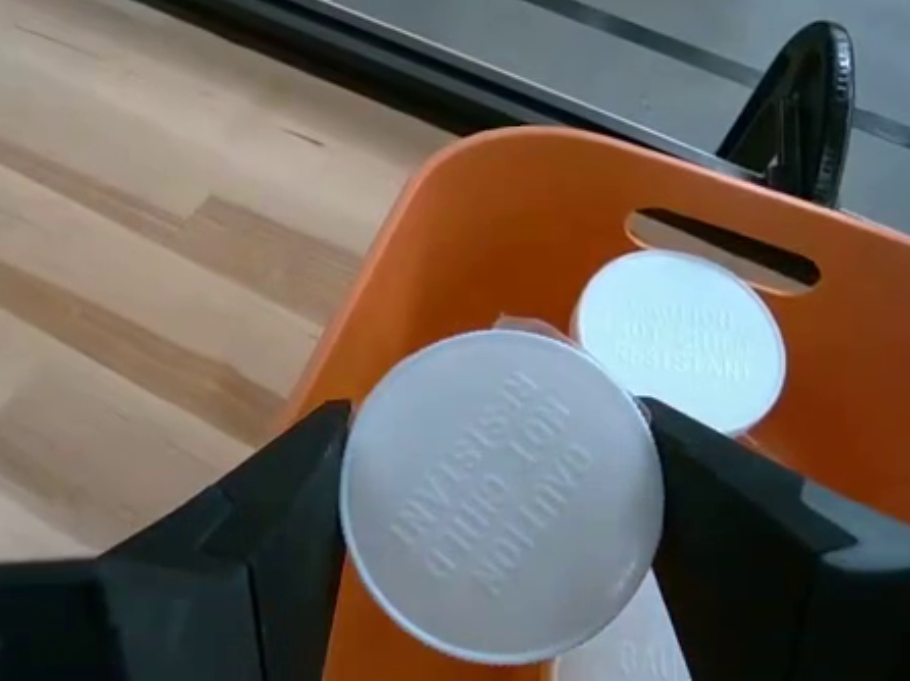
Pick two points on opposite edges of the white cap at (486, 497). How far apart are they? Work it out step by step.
Real size ≈ 4.3 cm
Opposite edges: (341, 497), (662, 497)
Size in the image = 662 - 341 = 321 px
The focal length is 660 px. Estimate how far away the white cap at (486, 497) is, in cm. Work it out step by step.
Distance = focal length * real size / size in the image = 660 * 4.3 / 321 = 8.8 cm
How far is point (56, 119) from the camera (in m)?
0.251
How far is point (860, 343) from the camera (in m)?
0.165
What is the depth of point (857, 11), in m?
1.759
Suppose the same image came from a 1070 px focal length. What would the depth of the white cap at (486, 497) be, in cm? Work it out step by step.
Distance = focal length * real size / size in the image = 1070 * 4.3 / 321 = 14.3 cm
